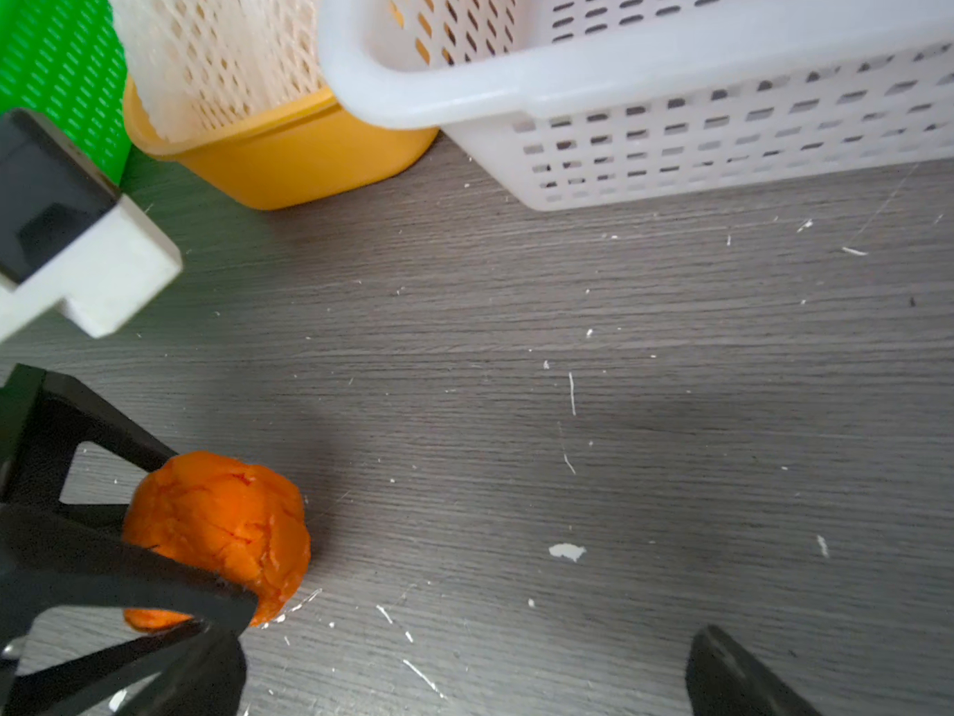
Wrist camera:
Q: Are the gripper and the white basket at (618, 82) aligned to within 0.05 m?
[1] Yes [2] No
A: 2
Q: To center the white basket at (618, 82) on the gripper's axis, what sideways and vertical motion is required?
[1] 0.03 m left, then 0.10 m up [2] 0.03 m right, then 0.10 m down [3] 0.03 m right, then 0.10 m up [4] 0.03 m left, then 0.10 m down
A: 3
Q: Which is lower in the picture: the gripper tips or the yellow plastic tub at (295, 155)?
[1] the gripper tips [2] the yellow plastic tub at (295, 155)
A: 1
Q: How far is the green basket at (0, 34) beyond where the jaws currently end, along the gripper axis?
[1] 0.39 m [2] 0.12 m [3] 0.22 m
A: 3
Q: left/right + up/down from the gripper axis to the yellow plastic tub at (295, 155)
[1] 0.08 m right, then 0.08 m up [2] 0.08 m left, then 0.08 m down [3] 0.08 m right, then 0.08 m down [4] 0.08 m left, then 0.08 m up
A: 4
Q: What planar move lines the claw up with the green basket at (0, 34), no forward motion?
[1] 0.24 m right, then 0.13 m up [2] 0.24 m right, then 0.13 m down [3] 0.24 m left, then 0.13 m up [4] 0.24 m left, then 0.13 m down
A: 3
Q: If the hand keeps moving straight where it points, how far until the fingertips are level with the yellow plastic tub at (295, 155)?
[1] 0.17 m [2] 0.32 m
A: 1
